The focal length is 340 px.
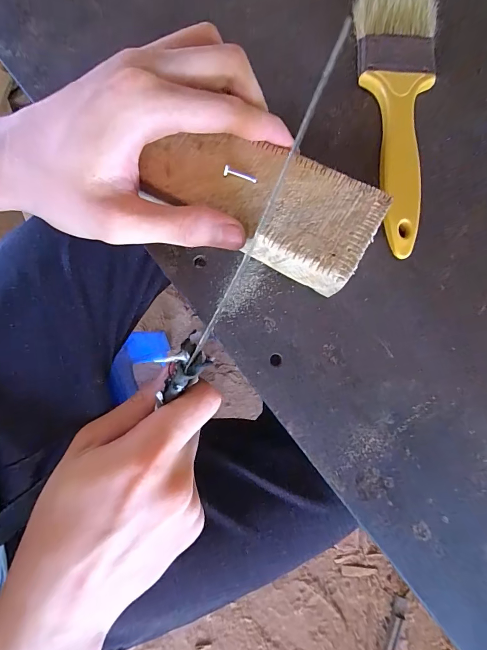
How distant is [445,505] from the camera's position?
0.601 ft

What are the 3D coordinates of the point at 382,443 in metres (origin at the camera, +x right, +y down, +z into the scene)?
(0.071, 0.060, 0.186)

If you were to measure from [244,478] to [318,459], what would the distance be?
197mm

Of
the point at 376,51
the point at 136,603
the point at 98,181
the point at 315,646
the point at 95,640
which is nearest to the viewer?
the point at 98,181

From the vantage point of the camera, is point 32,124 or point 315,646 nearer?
point 32,124

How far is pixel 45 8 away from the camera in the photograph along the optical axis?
0.712ft

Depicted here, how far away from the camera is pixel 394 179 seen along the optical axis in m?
0.196

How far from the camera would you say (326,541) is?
36.3cm

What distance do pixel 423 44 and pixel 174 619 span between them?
0.504 meters

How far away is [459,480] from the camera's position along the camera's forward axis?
0.185 metres

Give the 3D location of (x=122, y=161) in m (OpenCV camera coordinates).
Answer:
(-0.056, -0.076, 0.152)

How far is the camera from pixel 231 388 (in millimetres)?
921

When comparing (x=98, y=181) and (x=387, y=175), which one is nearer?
(x=98, y=181)

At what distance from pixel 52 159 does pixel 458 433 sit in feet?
0.793

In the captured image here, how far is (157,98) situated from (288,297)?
0.116 meters

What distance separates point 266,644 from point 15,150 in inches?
42.80

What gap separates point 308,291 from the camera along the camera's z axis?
195mm

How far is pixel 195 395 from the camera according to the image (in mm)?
180

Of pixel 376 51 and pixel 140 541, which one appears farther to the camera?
pixel 376 51

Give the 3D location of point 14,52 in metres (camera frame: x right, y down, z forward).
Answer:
(-0.152, -0.181, 0.210)

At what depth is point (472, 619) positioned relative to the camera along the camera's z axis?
17.8cm

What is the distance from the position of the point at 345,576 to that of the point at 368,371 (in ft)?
3.016

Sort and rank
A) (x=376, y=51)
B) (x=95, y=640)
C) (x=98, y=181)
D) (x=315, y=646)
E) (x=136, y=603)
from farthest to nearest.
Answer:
(x=315, y=646) → (x=136, y=603) → (x=376, y=51) → (x=95, y=640) → (x=98, y=181)
